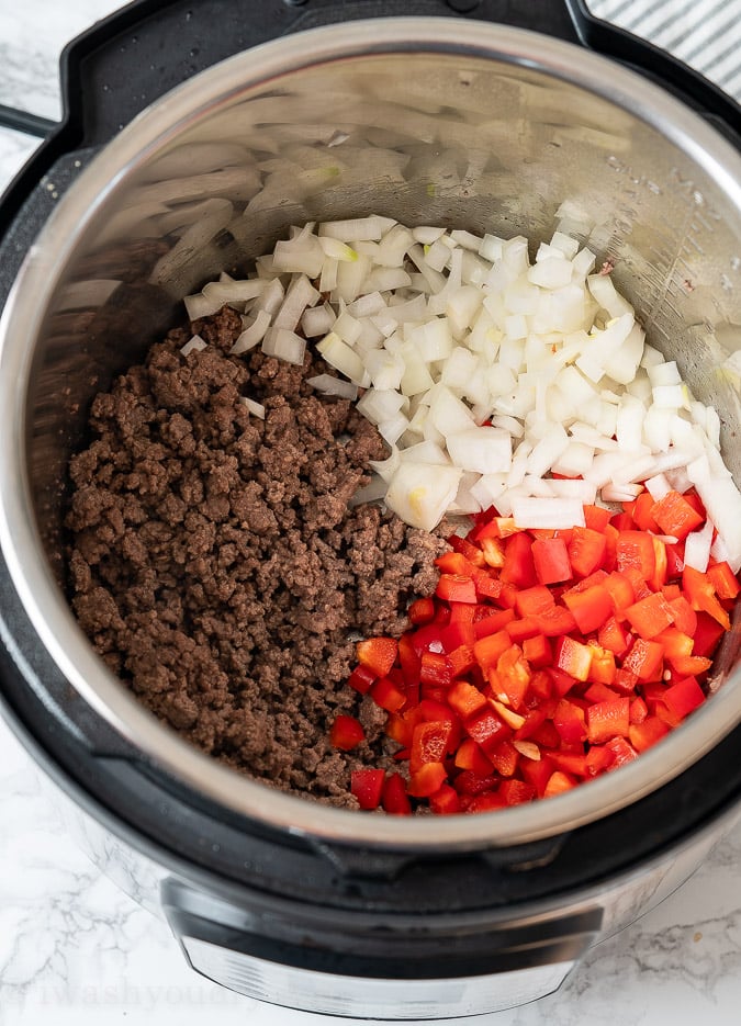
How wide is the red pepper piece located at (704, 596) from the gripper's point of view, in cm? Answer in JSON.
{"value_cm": 0.9}

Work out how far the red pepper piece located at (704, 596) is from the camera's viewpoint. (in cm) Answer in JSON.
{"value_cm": 47.7}

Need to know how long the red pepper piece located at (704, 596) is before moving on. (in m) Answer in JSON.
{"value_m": 0.023}

